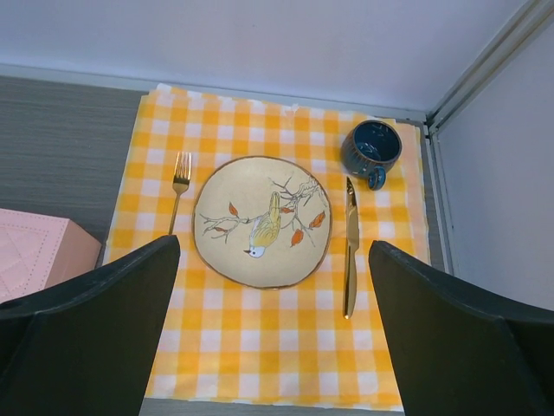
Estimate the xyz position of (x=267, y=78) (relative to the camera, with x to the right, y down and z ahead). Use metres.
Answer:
(-0.019, -0.219, 0.575)

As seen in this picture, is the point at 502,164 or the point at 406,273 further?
the point at 502,164

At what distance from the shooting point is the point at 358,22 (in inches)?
18.51

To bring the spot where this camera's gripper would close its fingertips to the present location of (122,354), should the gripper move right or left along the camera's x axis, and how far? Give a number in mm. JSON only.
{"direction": "left", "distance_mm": 43}

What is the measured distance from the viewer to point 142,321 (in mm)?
113

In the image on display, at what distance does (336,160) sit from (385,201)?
0.102 metres

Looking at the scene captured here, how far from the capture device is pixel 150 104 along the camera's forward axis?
540 millimetres

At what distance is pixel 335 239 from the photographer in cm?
50.2

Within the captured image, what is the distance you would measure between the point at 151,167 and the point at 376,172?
0.336m

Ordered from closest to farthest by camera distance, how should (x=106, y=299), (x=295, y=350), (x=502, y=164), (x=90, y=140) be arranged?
(x=106, y=299)
(x=295, y=350)
(x=502, y=164)
(x=90, y=140)

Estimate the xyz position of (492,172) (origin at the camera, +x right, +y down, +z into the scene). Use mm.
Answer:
(310, -50, 487)

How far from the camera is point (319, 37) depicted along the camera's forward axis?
1.626 ft

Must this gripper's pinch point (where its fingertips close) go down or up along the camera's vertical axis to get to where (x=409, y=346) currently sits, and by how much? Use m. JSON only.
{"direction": "down", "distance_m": 0.025}

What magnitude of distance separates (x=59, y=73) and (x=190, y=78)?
0.212 metres

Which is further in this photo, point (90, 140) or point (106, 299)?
point (90, 140)

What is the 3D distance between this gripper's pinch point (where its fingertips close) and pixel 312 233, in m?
0.346

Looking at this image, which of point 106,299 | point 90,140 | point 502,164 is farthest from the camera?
point 90,140

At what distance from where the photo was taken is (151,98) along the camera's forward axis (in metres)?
0.544

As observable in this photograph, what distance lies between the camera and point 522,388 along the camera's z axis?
6.1 cm

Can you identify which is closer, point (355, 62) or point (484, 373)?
point (484, 373)

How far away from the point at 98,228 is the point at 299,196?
0.288 m

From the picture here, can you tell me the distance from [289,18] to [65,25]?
0.324 metres

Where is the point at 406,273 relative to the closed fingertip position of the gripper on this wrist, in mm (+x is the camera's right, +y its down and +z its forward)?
(44, 3, -41)

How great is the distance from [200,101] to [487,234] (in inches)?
19.17

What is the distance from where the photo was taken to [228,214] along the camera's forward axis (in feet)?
1.600

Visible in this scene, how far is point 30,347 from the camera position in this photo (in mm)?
62

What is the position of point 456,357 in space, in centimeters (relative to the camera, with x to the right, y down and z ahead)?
(4.2, 3.5, 7.8)
